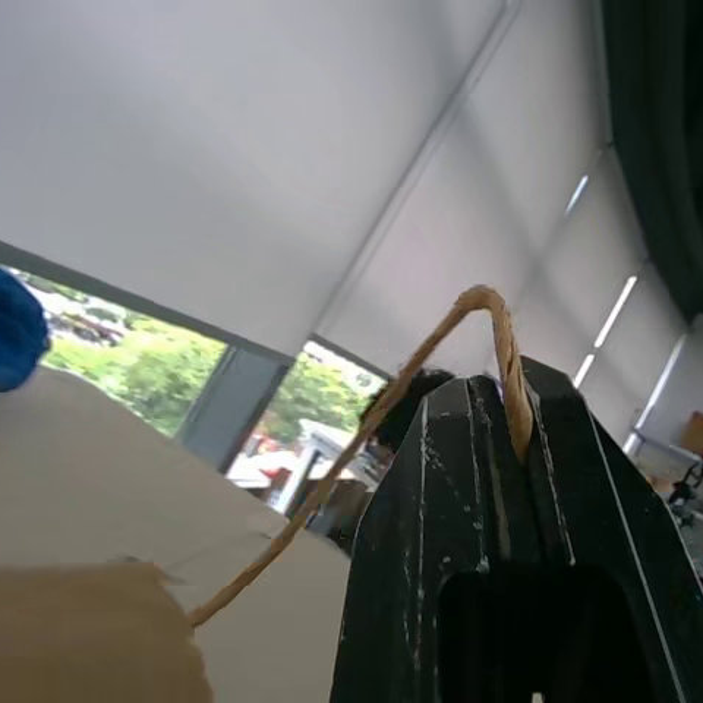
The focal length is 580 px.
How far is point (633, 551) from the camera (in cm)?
5.8
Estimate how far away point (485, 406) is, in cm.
7.7
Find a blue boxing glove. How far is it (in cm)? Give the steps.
Location: (6, 328)
Endpoints: (7, 273), (7, 390)
Size in the image = 390 - 273 = 117 px
True size: about 11.0 cm
Depth = focal length * true size / size in the image = 580 * 11.0 / 117 = 54.5 cm
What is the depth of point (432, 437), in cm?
7.1
